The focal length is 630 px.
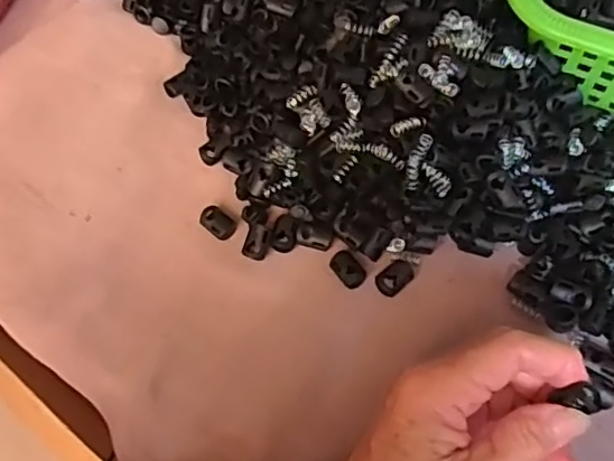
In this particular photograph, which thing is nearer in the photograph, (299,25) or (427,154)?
(427,154)

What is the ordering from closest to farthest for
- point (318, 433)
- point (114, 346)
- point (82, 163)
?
point (318, 433) → point (114, 346) → point (82, 163)

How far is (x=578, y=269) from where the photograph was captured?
31.6 centimetres

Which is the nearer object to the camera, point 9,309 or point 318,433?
point 318,433

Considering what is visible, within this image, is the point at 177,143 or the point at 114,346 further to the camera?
the point at 177,143

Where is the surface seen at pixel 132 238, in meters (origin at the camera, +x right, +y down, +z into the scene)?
(-0.100, 0.005, 0.361)

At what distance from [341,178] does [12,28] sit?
0.274 m

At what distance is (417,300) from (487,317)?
0.037 meters

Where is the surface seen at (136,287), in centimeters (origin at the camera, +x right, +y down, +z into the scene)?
(-9.5, 3.2, 34.9)

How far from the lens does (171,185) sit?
1.213 feet

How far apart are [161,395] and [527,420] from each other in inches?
6.96

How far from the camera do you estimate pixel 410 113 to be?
1.080 feet

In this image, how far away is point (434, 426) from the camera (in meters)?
0.243

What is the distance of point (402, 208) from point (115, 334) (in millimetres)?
168

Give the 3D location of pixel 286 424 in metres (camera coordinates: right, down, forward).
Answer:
(-0.010, 0.094, 0.303)

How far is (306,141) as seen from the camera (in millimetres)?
349

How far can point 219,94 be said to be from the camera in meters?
0.378

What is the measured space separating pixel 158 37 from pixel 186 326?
0.643 feet

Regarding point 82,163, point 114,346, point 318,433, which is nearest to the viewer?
point 318,433

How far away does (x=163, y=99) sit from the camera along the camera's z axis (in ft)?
1.287

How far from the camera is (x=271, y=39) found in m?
0.379

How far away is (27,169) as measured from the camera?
1.213 ft

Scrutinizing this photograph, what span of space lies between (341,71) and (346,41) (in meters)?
0.022
